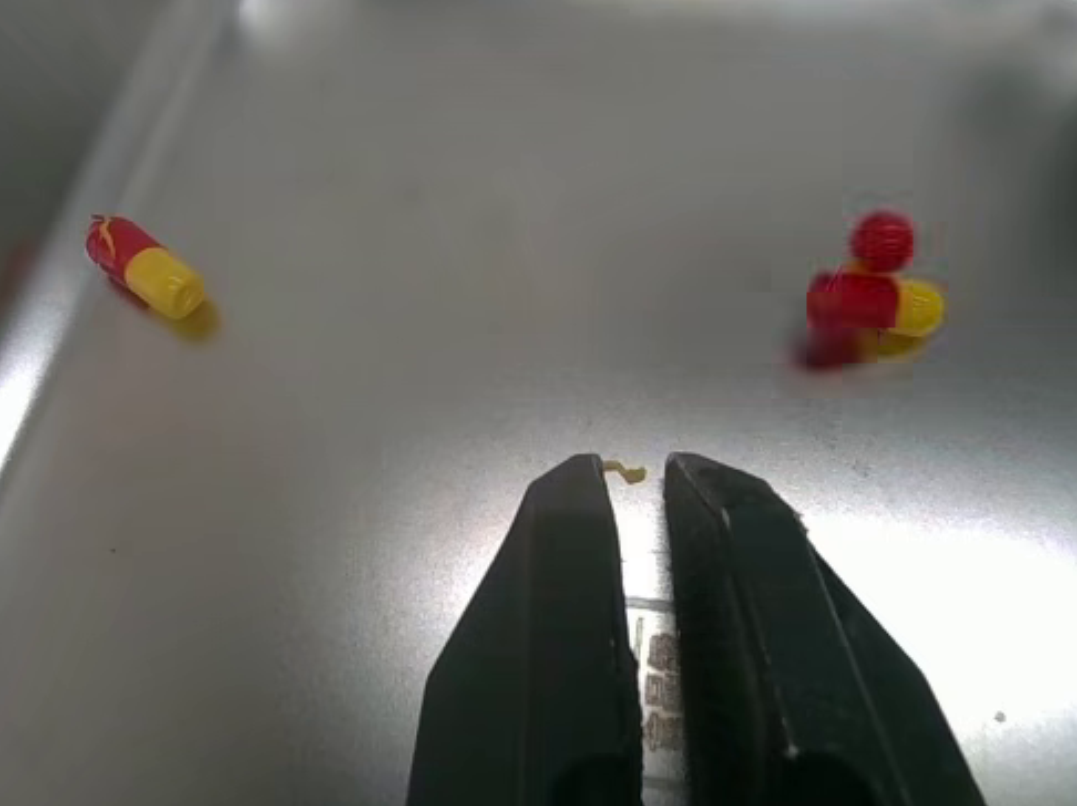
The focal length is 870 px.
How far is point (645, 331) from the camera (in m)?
0.115
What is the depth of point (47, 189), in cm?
12.4
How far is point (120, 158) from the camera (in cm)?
13.2
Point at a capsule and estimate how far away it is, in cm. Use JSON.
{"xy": [122, 249], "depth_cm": 11.2}
